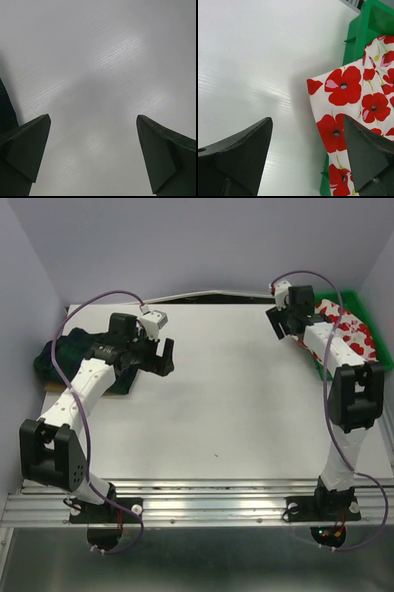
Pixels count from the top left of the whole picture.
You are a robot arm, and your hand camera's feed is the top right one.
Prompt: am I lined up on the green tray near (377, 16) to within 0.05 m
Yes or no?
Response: No

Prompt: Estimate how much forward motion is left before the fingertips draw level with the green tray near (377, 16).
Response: 21.3 cm

